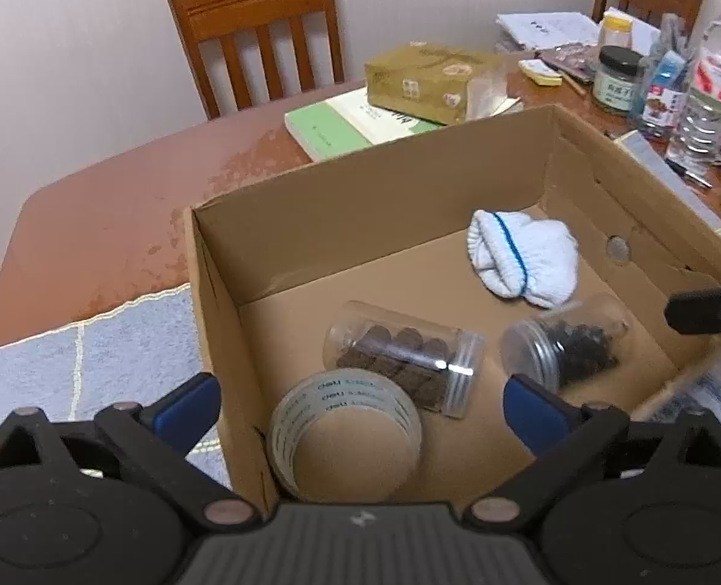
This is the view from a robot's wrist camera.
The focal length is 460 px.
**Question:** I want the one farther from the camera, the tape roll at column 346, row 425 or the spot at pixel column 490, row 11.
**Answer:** spot at pixel column 490, row 11

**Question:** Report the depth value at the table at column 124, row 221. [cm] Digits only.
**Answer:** 44

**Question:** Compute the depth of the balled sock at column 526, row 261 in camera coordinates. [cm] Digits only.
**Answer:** 31

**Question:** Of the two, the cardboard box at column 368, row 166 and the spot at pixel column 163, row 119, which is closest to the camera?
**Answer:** cardboard box at column 368, row 166

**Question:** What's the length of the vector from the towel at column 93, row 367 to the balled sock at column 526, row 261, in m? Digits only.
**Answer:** 0.34

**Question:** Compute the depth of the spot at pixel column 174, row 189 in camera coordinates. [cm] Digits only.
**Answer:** 47

